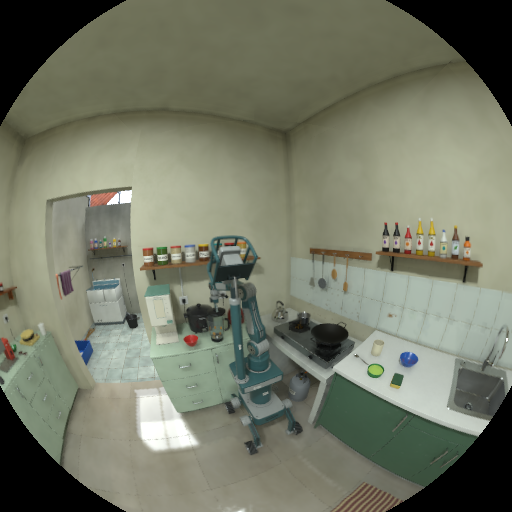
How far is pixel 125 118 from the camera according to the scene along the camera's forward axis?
0.993m

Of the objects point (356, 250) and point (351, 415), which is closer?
point (351, 415)

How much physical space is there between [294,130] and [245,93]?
0.855 metres

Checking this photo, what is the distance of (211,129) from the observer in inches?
57.80

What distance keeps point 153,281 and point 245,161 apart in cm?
154.9

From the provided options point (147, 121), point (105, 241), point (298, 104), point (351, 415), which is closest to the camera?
point (351, 415)

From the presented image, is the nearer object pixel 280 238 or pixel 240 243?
pixel 240 243

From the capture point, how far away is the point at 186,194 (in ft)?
4.780

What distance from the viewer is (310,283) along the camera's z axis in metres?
1.774

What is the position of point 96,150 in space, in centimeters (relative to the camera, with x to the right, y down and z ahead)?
(-153.5, -101.5, 92.2)

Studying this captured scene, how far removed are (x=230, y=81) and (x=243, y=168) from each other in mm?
957

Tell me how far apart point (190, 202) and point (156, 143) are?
73.2cm

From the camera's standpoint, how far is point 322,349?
1.127 metres

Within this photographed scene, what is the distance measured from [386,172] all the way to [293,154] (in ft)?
3.979

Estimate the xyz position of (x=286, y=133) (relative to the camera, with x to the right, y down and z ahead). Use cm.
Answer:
(40.9, -164.1, 188.8)

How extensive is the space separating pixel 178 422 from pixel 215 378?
703mm

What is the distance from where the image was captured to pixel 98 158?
3.136 feet

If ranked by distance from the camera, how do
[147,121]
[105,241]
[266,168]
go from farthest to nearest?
[105,241]
[266,168]
[147,121]

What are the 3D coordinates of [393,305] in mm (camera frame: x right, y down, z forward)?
(1063, 383, 1001)

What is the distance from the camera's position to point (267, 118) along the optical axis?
1.576 meters

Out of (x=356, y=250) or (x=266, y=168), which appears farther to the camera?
(x=266, y=168)

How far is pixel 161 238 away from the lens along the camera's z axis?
4.562ft

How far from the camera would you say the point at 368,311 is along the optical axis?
1206 millimetres
